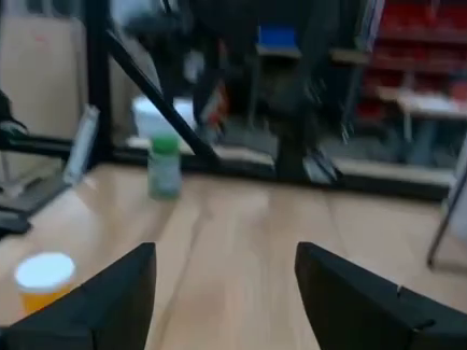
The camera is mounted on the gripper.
how far is the white cap off the gripper line vertically in the hand cam
I need it in centimeters. A rough figure will do. Number only. Count up as positive. Answer: -10
the depth at the white cap in centimeters? A rough figure will do. Number only. Answer: 28
Should the hand be moved left or right to match up with the white cap? Answer: left
